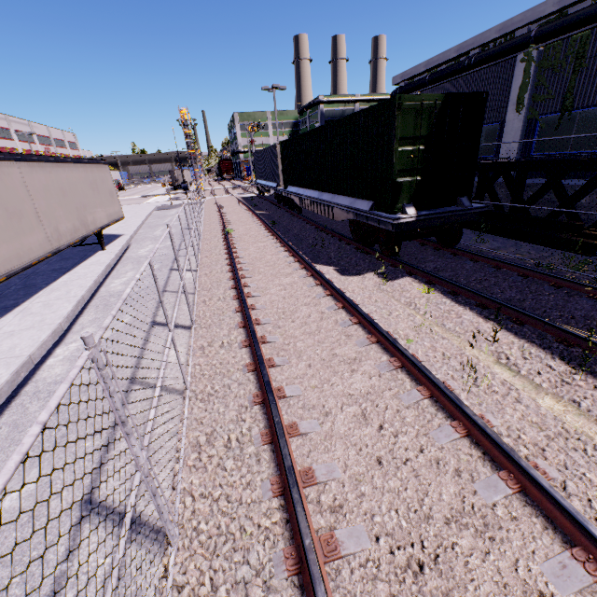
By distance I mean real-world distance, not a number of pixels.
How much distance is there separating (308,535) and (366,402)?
1804 millimetres

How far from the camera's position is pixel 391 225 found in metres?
7.79

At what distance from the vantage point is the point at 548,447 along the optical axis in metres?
3.14

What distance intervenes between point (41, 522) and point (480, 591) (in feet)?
13.0

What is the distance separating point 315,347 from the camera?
16.8ft

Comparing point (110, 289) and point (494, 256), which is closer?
point (494, 256)

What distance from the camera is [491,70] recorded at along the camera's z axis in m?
14.5

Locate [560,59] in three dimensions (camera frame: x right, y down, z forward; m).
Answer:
(10.31, -9.42, 11.76)

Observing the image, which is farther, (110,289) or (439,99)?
(110,289)

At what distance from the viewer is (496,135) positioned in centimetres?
1498

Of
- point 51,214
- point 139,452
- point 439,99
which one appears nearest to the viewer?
point 139,452

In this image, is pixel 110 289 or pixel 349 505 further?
pixel 110 289

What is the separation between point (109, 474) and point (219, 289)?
5057mm

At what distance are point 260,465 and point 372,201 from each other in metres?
7.49

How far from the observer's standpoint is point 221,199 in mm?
30891

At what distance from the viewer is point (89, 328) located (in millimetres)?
7461

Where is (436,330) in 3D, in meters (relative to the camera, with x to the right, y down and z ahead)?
(2.54, 0.59, 5.50)

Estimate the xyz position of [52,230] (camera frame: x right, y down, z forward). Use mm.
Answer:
(-7700, -2119, 9352)

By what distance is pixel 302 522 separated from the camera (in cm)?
243

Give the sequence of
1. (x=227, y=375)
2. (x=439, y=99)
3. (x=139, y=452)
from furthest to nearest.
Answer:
(x=439, y=99) > (x=227, y=375) > (x=139, y=452)

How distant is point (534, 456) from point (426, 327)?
2352 millimetres

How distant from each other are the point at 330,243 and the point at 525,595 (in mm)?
10143

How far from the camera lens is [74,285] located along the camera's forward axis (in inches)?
360
